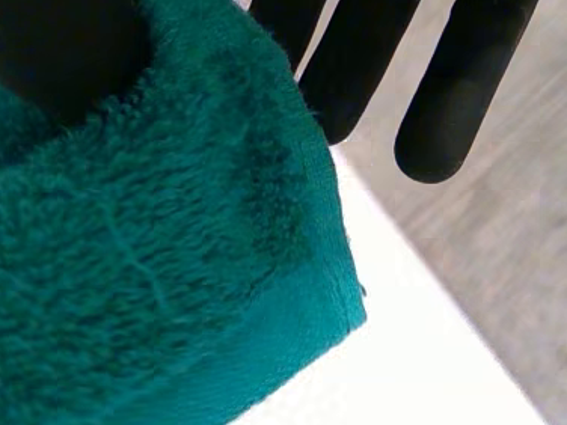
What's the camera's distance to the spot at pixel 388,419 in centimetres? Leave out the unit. 47.8
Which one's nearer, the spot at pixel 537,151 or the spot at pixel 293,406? spot at pixel 293,406
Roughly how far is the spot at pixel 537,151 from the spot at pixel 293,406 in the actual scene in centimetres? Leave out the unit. 39.6
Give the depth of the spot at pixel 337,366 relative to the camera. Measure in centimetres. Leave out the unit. 48.1
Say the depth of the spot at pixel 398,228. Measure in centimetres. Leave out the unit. 74.3
